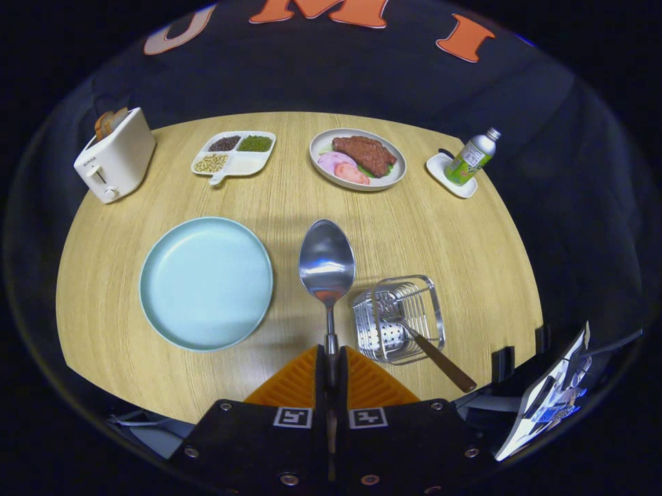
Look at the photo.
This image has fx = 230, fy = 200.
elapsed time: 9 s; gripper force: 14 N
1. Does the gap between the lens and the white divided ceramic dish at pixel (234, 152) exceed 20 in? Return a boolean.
False
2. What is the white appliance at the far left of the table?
a toaster
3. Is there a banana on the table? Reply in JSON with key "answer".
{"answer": "no"}
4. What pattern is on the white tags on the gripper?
black-and-white square markers
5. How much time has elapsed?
9 s
